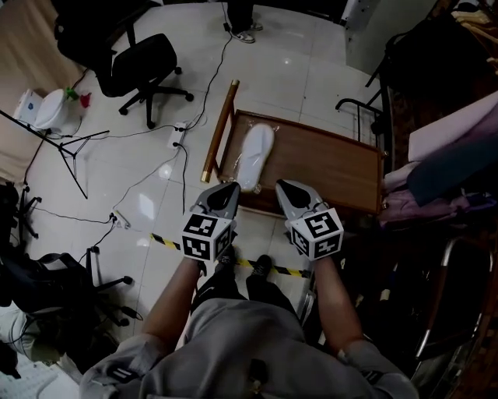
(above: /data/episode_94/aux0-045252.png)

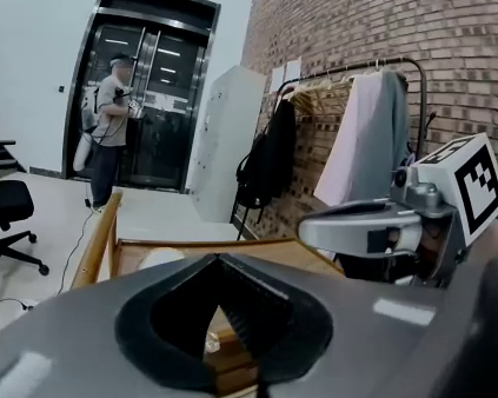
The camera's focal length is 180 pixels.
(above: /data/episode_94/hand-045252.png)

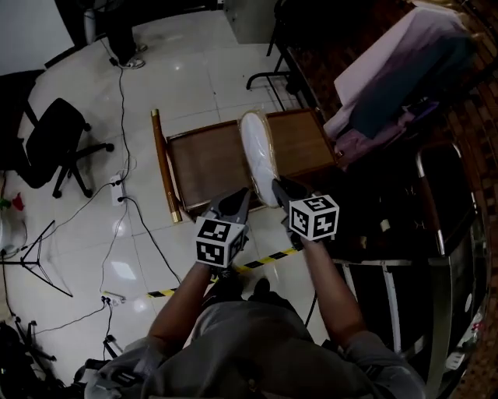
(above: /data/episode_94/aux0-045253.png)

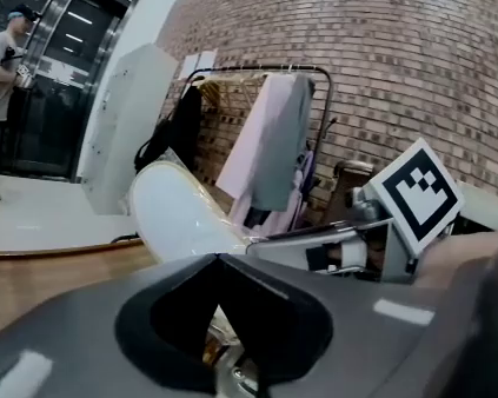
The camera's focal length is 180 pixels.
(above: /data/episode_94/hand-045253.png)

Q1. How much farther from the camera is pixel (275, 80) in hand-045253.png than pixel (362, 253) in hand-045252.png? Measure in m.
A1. 0.45 metres

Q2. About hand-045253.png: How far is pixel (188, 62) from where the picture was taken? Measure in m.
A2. ~1.43 metres

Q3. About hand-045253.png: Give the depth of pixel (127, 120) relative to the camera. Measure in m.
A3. ~1.32 metres

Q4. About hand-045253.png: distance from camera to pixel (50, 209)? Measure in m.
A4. ~1.07 metres

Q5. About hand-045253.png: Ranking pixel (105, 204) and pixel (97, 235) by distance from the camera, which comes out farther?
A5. pixel (105, 204)

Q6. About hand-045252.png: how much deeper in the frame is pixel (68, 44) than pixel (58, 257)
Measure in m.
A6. ~0.26 metres

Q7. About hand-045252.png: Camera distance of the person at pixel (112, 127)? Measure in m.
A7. ~1.24 metres

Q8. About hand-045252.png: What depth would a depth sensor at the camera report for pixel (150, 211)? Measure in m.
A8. ~1.94 metres

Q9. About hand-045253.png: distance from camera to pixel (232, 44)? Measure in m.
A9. ~1.19 metres

